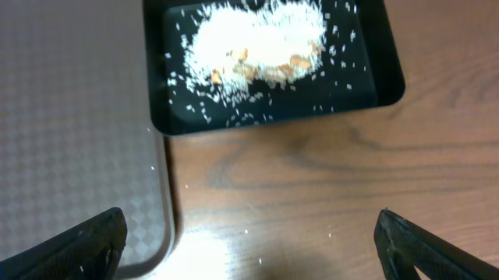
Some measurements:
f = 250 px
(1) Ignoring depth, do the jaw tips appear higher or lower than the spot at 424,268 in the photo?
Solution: Higher
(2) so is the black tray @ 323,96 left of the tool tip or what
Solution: No
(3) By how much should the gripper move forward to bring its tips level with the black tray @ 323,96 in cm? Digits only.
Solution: 22.4
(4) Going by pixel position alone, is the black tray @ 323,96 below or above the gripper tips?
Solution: Above
